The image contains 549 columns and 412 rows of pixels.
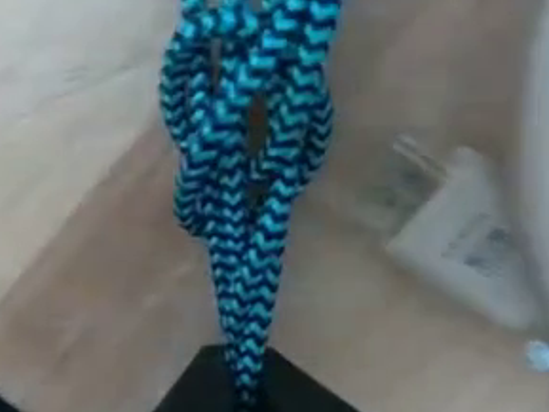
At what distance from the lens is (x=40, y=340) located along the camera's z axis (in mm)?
107

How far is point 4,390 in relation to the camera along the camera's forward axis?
0.110 metres

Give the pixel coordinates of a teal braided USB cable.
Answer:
(247, 122)

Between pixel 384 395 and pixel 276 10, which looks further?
pixel 384 395

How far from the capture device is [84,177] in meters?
0.100

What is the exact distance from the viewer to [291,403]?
81mm

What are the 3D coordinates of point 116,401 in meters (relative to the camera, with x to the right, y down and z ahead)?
(-0.030, 0.037, 0.111)

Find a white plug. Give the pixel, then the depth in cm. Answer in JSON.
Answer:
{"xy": [449, 236], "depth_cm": 10.2}

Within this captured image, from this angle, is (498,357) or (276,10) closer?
(276,10)

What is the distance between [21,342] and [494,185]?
0.279 ft

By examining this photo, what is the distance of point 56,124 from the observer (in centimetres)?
9.8

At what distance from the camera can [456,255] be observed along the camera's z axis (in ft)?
0.339

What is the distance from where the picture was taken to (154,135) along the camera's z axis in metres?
0.098

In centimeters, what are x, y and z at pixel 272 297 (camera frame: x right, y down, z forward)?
(-0.1, 1.4, 9.4)

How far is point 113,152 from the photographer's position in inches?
3.89

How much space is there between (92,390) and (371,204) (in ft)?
0.200

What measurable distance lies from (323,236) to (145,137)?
0.033m

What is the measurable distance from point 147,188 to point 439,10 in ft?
0.166
